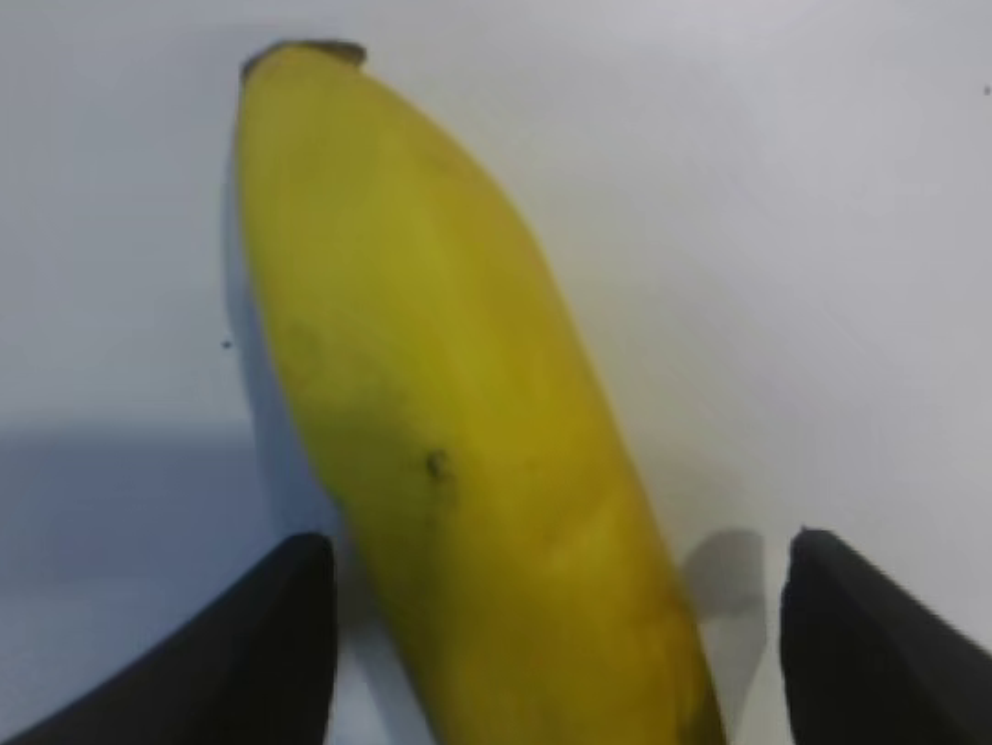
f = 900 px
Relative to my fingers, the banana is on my left.
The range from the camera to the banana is 8.8 centimeters.
